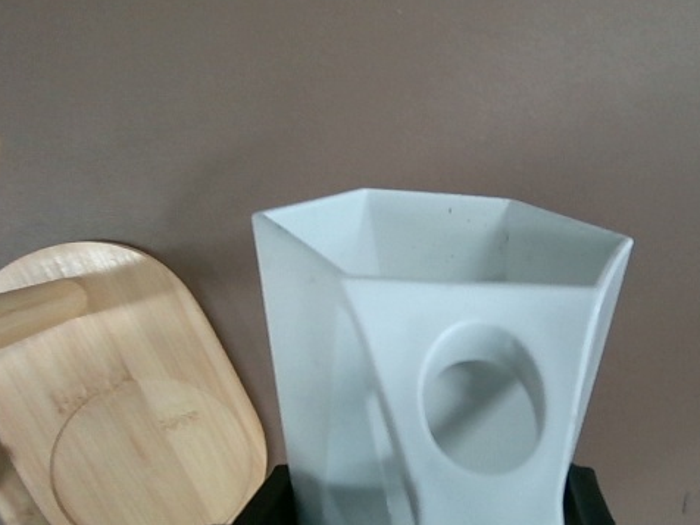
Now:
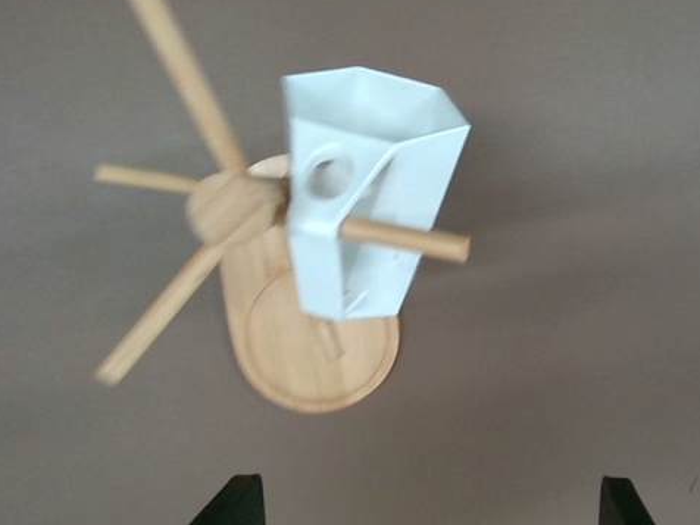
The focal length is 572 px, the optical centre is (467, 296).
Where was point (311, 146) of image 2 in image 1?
moved
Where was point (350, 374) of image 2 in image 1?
[214, 500]
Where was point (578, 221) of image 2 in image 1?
hidden
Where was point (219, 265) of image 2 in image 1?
out of view
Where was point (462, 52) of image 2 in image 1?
[243, 60]
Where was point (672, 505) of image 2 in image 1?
out of view
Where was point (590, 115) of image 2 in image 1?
[434, 100]
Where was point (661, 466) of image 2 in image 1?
[639, 493]
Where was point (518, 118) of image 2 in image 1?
[341, 126]
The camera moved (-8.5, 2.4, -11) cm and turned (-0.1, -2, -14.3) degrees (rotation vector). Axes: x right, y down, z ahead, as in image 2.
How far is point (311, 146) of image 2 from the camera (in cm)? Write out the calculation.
Same point in image 1: it moved, so can't triangulate
Depth by eye ≈ 22.7 cm
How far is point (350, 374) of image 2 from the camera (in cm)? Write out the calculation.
Same point in image 1: (214, 500)
Lens distortion: small
With the camera's turn undone = (214, 500) rotated by (0.1, 2, 14.3) degrees = (196, 430)
Disparity in x = 196 - 350 = -154 px
Pixels from centre = 196 - 467 = -271 px
Depth = (focal length * move right - pixels from centre * move ahead) / disparity = (572 * (-8.5) - (-271) * (-11)) / (-154) = (-4862 - 2981) / (-154) = -7843 / (-154) = 50.9 cm
